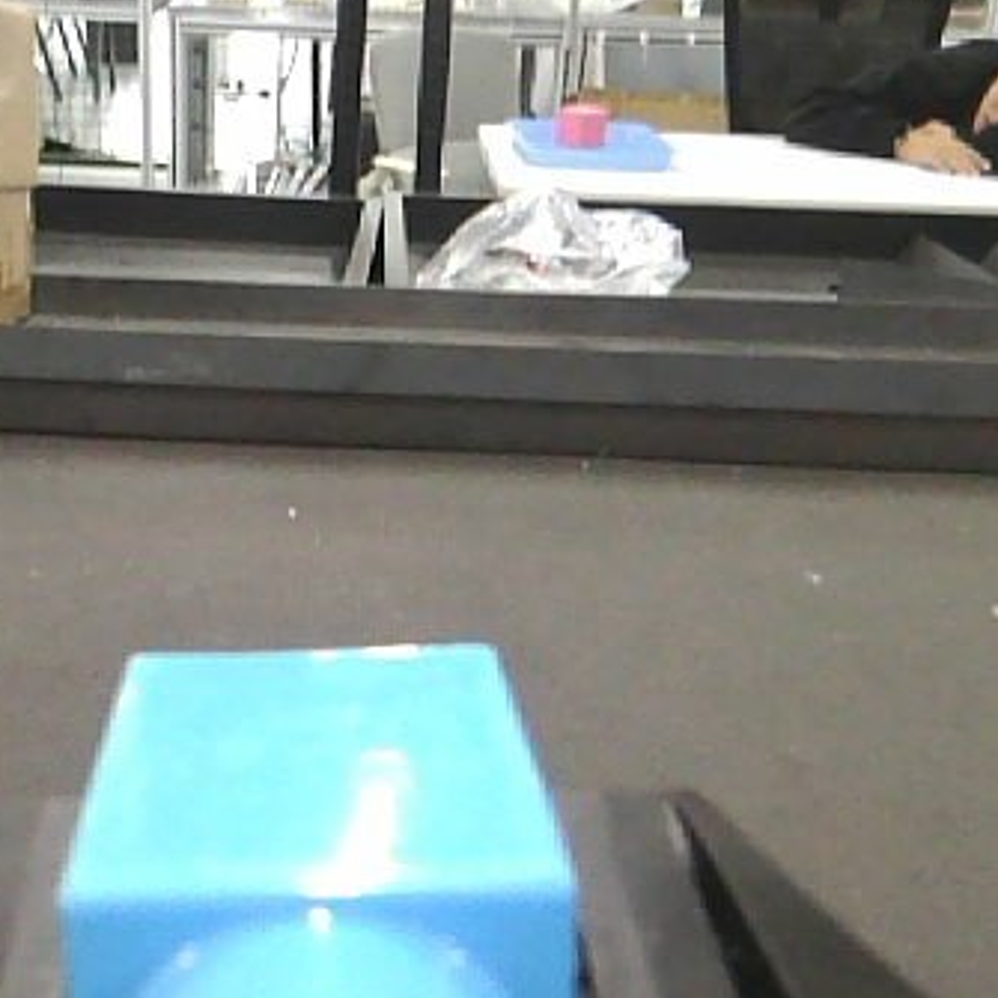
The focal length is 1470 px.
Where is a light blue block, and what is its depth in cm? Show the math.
Position in the image: (323, 886)
Endpoints: (67, 959), (576, 955)
Size in the image = √((576 − 67)² + (959 − 955)²) = 509 px
Physical size ≈ 2.9 cm
Distance = focal length × physical size / size in the image = 1470 × 2.9 / 509 = 8.4 cm
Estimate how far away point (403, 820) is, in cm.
9.1
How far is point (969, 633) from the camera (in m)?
0.751
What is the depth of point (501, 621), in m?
0.750
